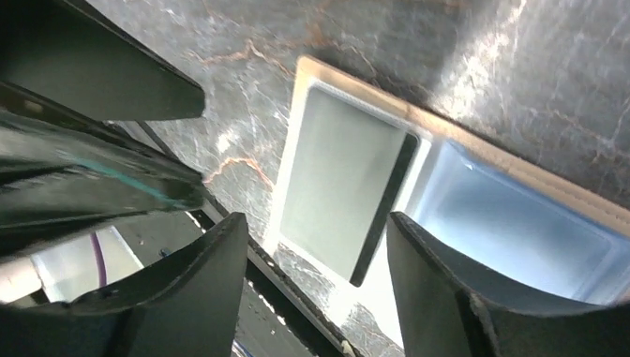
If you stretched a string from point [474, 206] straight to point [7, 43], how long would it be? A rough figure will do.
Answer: About 0.17 m.
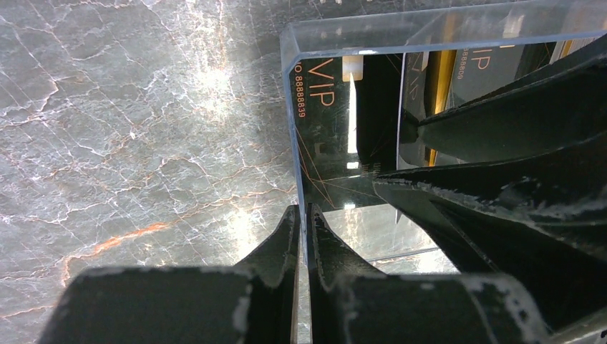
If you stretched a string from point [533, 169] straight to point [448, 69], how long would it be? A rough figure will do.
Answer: About 0.10 m.
